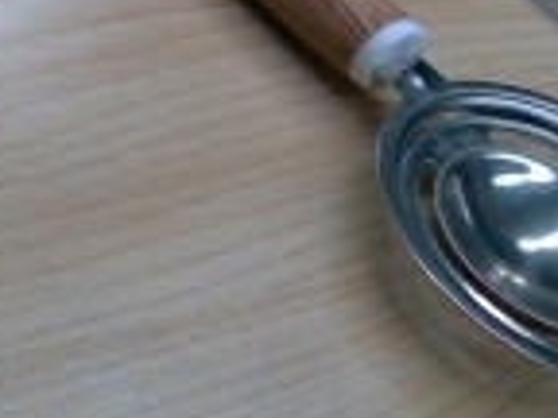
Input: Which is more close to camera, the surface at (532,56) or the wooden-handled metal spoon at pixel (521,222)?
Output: wooden-handled metal spoon at pixel (521,222)
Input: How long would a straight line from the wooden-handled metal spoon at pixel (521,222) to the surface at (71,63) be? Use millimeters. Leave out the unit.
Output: 92
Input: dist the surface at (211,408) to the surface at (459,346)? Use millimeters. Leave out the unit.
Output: 50
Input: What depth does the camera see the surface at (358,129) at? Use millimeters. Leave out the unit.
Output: 185
